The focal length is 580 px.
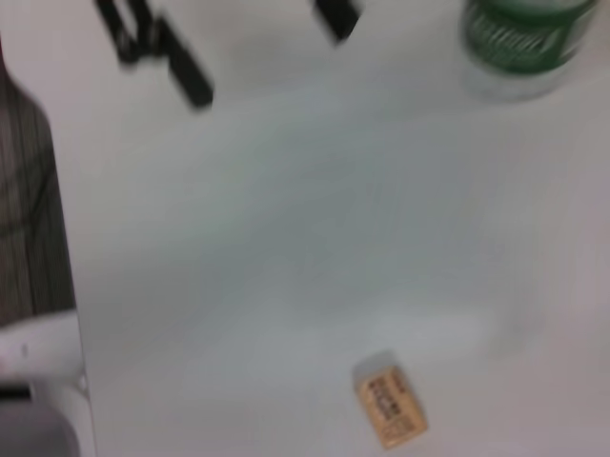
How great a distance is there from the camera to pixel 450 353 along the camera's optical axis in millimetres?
269

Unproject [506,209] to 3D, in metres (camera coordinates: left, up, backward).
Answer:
(-0.095, 0.010, -0.283)

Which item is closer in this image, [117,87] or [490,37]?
[490,37]

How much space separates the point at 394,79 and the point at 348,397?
0.17 meters

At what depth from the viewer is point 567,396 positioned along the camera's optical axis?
256mm

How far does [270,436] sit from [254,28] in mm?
223

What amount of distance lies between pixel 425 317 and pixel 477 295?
0.03m

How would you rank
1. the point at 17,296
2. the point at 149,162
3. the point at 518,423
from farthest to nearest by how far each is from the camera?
the point at 17,296 → the point at 149,162 → the point at 518,423

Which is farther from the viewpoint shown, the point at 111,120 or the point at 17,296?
the point at 17,296

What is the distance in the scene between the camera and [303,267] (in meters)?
0.29

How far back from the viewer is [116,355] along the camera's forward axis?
296 millimetres

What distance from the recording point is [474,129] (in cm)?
29.7

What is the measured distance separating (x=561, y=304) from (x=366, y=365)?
0.308ft

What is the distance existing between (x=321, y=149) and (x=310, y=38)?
6.7cm

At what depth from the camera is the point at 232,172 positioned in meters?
0.31

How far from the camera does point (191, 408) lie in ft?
0.93

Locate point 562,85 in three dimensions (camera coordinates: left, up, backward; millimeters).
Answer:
(-128, 74, -296)

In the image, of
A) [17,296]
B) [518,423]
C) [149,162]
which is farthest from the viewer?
[17,296]

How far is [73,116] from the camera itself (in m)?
0.33

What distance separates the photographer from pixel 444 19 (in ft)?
1.04

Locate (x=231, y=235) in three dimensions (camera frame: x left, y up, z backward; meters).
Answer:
(0.042, -0.003, -0.302)

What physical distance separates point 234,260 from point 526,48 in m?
0.17

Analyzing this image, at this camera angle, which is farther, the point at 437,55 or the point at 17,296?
the point at 17,296
